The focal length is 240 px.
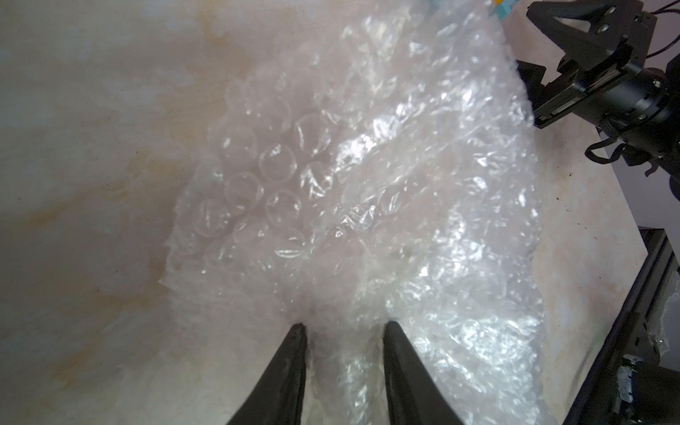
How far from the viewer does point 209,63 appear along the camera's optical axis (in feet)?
0.521

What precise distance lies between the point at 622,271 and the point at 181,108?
0.574 m

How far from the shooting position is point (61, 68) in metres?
0.128

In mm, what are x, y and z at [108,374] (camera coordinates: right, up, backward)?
(-117, -79, -119)

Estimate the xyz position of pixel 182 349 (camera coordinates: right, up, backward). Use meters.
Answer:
(-0.089, -0.075, -0.132)

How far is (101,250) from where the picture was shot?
124 millimetres

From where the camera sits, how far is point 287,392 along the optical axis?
67mm

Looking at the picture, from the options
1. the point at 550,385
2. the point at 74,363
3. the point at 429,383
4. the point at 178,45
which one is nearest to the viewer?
the point at 429,383

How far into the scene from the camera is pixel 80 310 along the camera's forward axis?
0.387ft

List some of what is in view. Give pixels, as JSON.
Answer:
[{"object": "bubble wrap", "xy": [368, 183]}]

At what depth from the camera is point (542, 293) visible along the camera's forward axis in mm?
270

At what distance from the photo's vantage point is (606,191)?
37.1cm

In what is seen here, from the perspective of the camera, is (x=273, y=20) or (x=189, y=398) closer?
(x=189, y=398)

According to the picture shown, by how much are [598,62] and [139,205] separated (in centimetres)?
35.3

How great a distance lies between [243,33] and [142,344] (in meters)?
0.194

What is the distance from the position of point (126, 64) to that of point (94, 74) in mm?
17

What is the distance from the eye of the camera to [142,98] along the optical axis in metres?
0.141

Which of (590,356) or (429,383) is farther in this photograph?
(590,356)
